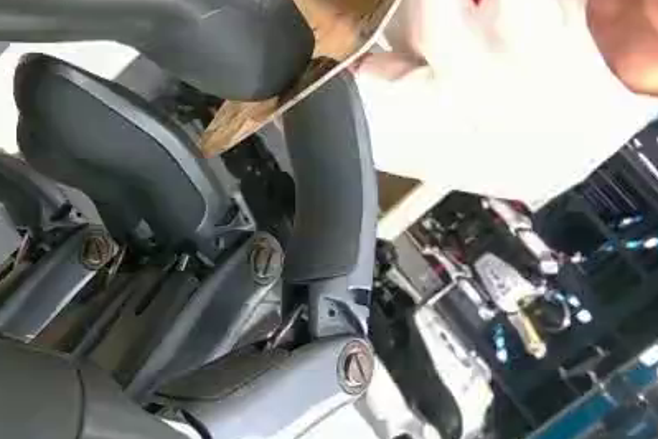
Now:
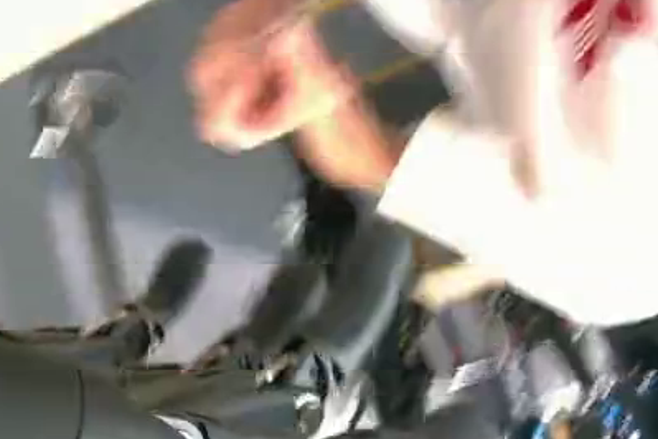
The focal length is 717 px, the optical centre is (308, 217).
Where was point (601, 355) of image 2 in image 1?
[537, 245]
